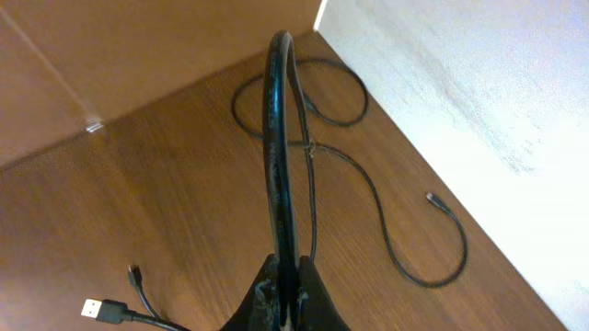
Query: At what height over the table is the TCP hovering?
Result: approx. 33.7 cm
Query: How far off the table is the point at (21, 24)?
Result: approx. 18.5 cm
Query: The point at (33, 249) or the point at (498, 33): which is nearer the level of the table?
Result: the point at (33, 249)
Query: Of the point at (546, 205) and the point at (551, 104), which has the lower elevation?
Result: the point at (546, 205)
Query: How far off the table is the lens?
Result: approx. 43.6 cm
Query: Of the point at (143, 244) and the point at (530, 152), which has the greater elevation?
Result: the point at (530, 152)
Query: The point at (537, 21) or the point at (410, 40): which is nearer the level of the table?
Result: the point at (410, 40)
